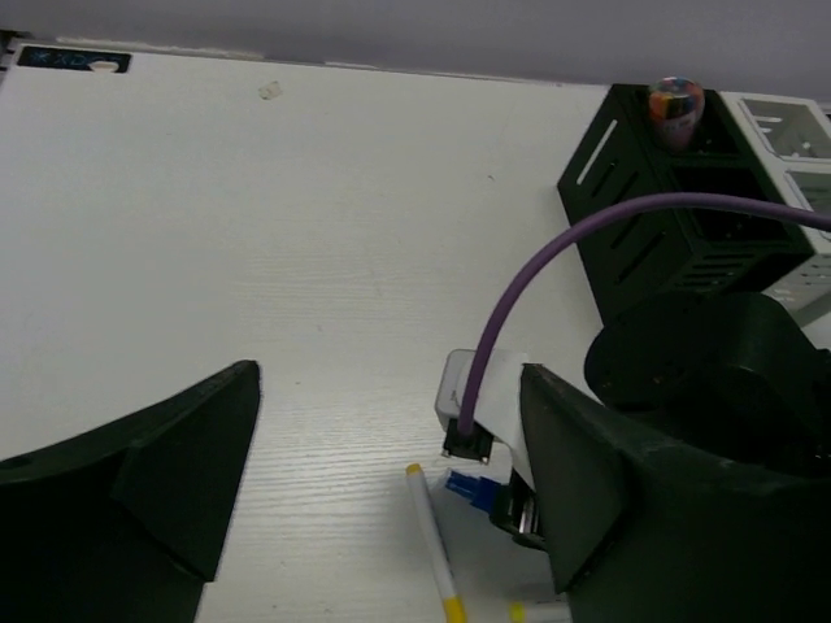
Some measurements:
Q1. Suppose you drive the end effector forward by 40 centimeters. Would you still come up short of the black organizer at (705, 252)?
A1. No

Q2. Left/right offset of the pen at (443, 576) with respect to the end effector? Use centimeters.
A2. Right by 3.1 centimeters

Q3. Depth to the pen at (443, 576), please. Use centimeters.
A3. Around 34.9 centimeters

Q4. Measure the sideways offset of the black organizer at (705, 252) from the jaws. Use centimeters.
A4. Right by 22.2 centimeters

